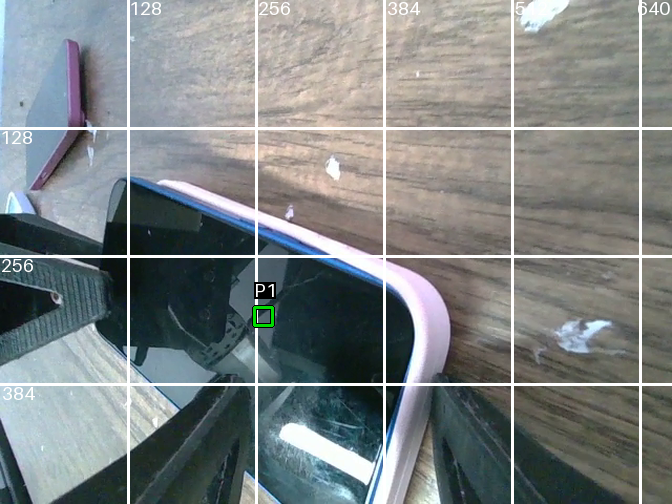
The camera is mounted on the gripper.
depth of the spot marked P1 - 119 mm
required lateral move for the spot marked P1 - left
